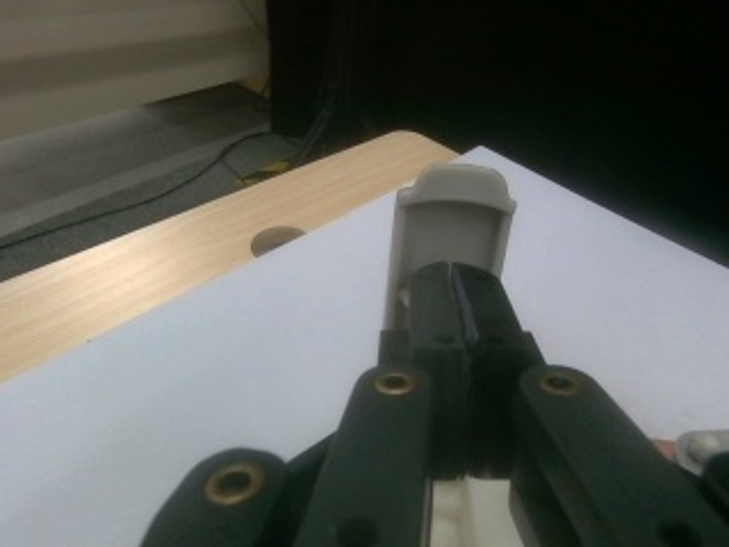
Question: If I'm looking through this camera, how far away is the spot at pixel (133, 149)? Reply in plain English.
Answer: 171.4 cm or so.

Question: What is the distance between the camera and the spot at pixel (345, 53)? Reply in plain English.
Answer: The depth is 111.5 cm.

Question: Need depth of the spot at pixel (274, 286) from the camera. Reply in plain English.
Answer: About 33.7 cm from the camera.

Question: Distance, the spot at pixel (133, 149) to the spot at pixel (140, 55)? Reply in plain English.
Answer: I get 40.9 cm.

